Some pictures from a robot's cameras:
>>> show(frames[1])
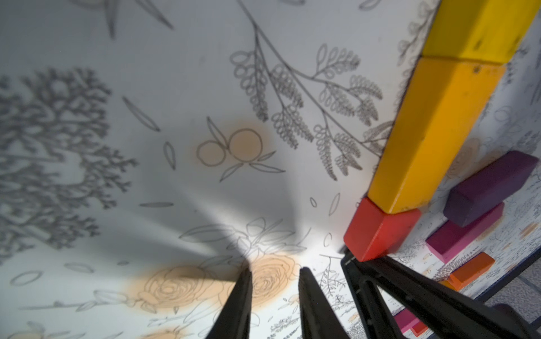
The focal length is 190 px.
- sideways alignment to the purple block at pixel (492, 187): Right 146 millimeters.
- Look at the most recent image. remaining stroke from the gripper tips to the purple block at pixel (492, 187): 45 millimeters.
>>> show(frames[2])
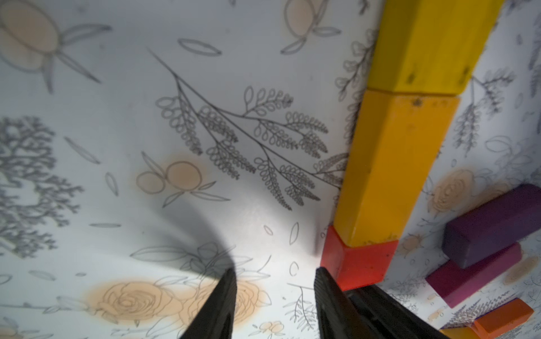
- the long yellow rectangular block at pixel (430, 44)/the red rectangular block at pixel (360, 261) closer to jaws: The red rectangular block.
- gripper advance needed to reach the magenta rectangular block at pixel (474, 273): 24 millimeters.
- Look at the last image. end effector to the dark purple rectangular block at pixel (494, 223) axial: 24 millimeters.
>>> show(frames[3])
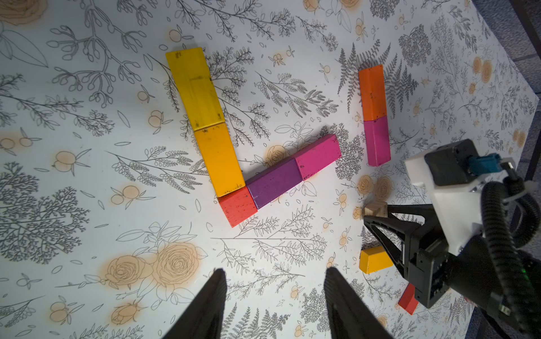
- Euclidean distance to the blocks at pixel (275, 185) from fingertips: 113 millimeters.
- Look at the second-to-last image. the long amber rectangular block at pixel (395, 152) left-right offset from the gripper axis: Right 42 millimeters.
